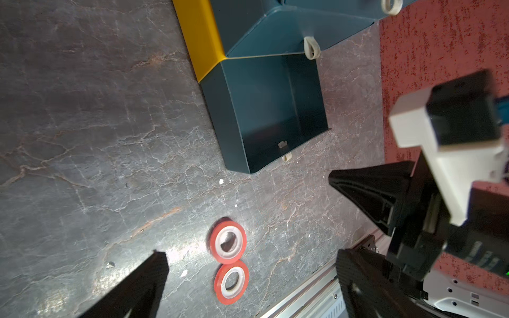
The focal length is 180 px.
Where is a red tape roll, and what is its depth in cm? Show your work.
Location: (228, 296)
Opposite edges: (226, 264), (237, 300)
Span in pixels = sqrt((237 - 226)**2 + (300 - 264)**2) = 38 px
True span ~ 5.4 cm
Depth = focal length * true span / span in pixels = 180 * 5.4 / 38 = 25.6 cm
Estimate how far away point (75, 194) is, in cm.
16.7
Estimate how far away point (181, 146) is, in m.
0.226
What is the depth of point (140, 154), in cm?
19.9
